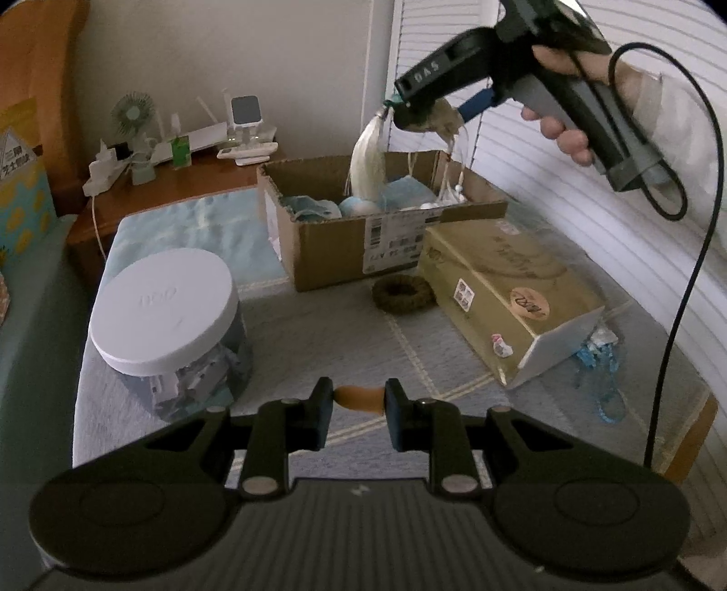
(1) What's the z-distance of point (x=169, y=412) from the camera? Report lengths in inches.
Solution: It's 6.9in away.
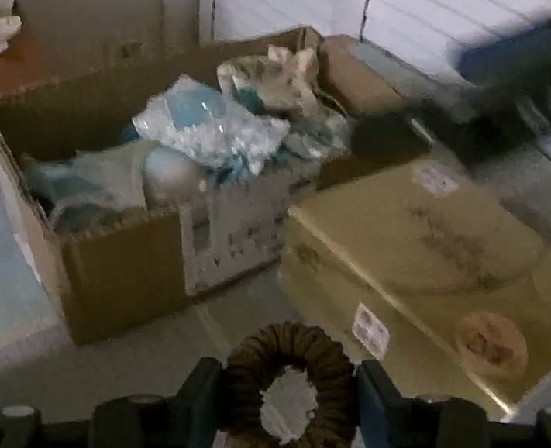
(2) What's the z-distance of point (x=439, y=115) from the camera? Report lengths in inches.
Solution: It's 6.1in away.
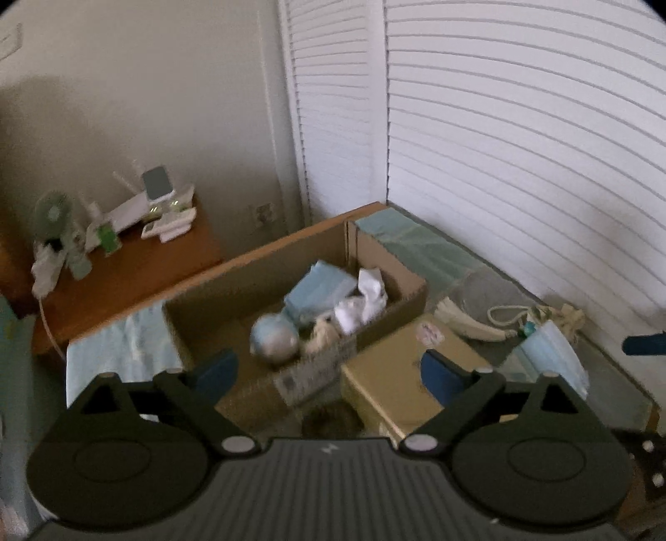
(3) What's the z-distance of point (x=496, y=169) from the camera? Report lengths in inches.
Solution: It's 12.8in away.
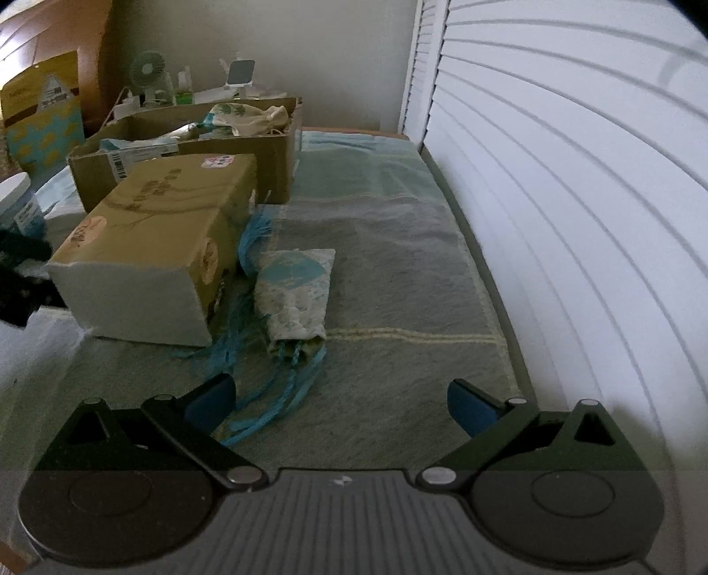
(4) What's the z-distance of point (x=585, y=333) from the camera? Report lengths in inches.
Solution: It's 5.1in away.
